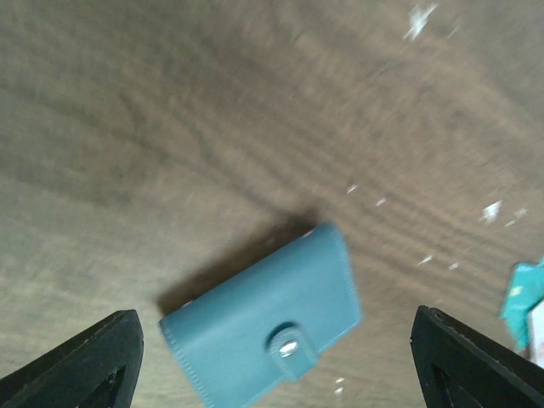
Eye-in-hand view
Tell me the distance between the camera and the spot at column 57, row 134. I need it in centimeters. 14.0 centimetres, roughly.
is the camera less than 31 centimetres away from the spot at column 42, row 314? Yes.
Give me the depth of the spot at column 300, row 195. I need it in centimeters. Estimated at 19.5 centimetres.
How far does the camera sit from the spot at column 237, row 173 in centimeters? Maybe 17.7 centimetres.
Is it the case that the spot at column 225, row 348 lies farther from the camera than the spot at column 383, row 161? No.
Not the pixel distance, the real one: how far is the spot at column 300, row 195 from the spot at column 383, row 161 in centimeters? About 6.4 centimetres apart.
